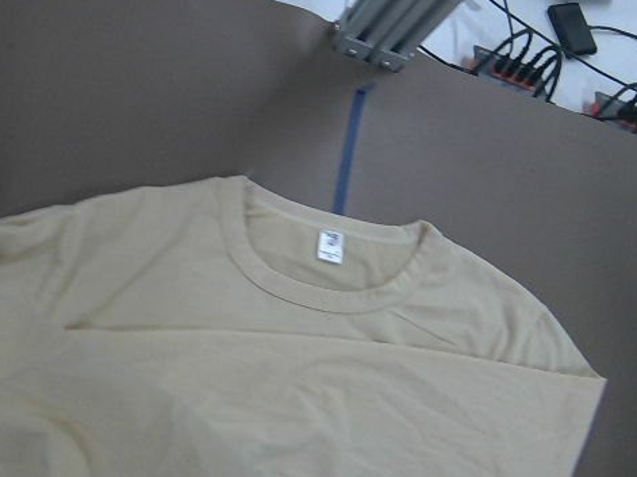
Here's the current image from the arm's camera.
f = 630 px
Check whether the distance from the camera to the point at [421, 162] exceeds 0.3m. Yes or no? yes
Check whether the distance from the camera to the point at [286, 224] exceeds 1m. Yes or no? no
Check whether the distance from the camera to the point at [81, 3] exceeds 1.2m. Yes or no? no
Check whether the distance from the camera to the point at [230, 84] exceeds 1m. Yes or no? no
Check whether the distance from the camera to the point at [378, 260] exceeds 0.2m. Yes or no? yes
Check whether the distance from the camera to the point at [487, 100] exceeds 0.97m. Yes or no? no
